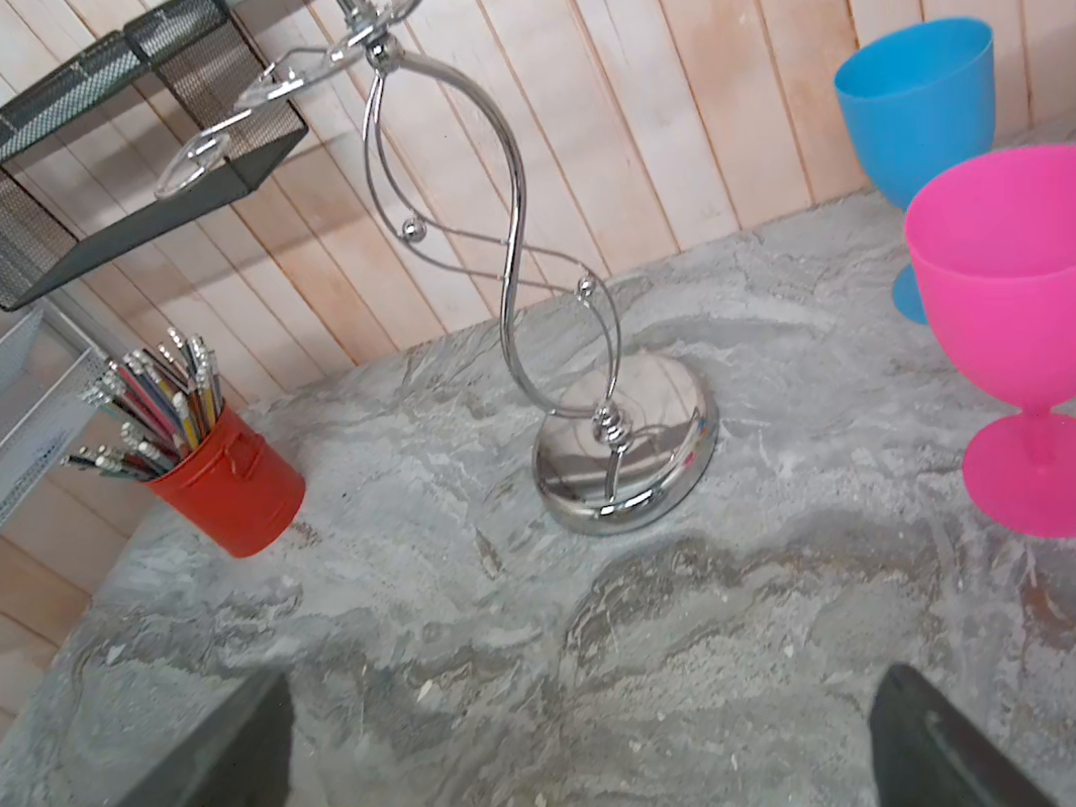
the red pencil cup grip opening:
10.7 cm
lens-to-red pencil cup distance:
60.8 cm
